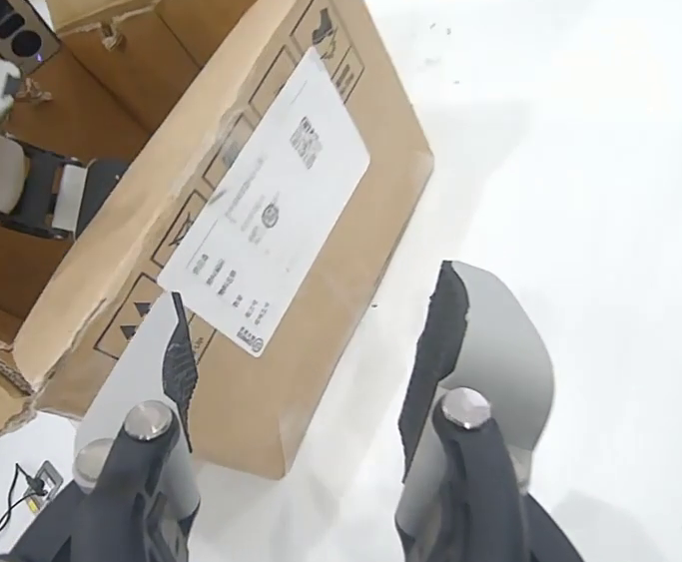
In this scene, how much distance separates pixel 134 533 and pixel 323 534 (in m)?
0.218

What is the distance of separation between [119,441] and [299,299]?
182 mm

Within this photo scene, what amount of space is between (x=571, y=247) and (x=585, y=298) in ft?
0.106

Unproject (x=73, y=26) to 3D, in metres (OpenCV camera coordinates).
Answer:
(-0.203, -0.193, 0.350)

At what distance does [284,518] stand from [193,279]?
0.154 meters

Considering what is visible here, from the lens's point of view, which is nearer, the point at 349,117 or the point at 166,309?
the point at 166,309

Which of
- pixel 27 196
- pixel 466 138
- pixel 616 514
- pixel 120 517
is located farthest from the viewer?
pixel 466 138

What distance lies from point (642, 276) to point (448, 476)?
220mm

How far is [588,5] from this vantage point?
0.345 m

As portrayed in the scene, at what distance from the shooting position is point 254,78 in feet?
0.665

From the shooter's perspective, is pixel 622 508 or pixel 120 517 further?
pixel 622 508

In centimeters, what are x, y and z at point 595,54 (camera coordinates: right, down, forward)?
(16.7, -15.0, 32.2)

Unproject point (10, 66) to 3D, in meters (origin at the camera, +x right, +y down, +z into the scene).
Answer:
(-0.115, -0.075, 0.159)

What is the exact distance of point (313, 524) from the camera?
10.12 inches

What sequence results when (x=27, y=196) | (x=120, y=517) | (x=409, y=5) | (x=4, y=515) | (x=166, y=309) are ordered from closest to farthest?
(x=120, y=517)
(x=166, y=309)
(x=27, y=196)
(x=409, y=5)
(x=4, y=515)

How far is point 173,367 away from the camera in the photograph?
106 millimetres

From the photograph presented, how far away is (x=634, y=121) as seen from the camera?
0.937ft

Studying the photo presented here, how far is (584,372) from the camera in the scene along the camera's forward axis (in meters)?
0.234

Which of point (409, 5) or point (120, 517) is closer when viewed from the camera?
point (120, 517)

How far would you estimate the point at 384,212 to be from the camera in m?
0.302

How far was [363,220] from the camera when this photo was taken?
0.287m

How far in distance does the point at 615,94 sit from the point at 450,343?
0.288m

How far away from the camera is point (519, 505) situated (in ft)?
0.218
